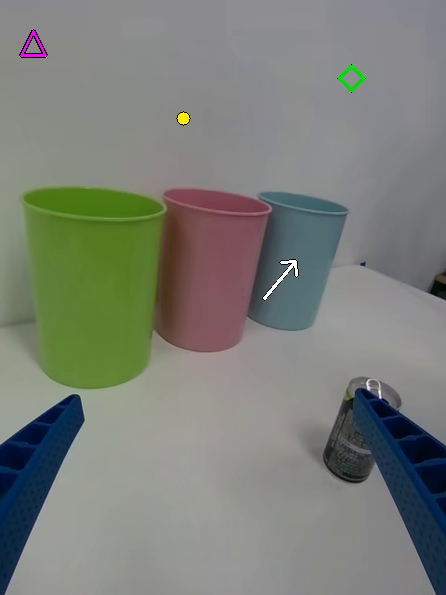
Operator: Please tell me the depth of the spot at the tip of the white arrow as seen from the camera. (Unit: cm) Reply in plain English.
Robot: About 58.8 cm.
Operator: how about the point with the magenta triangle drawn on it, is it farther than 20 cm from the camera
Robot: Yep
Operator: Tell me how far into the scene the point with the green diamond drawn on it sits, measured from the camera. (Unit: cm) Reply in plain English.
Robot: It's 72.6 cm away.
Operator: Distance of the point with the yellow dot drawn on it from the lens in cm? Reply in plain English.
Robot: Roughly 55.7 cm.
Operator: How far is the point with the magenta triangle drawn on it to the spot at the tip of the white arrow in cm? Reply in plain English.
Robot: I get 44.3 cm.
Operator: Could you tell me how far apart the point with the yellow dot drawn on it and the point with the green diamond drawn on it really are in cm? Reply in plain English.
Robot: About 39.8 cm.
